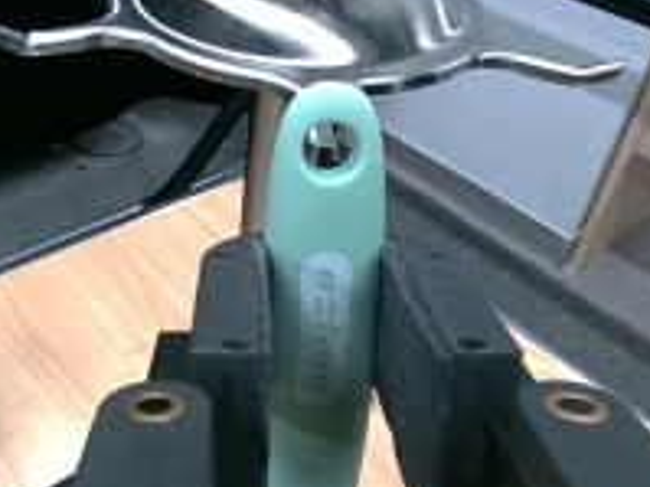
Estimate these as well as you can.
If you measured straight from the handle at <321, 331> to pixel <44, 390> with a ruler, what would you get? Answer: 495 mm
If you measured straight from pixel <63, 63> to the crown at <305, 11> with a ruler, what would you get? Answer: 1720 mm
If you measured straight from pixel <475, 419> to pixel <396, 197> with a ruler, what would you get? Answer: 1834 mm
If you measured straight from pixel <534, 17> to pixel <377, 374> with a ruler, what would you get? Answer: 1569 mm
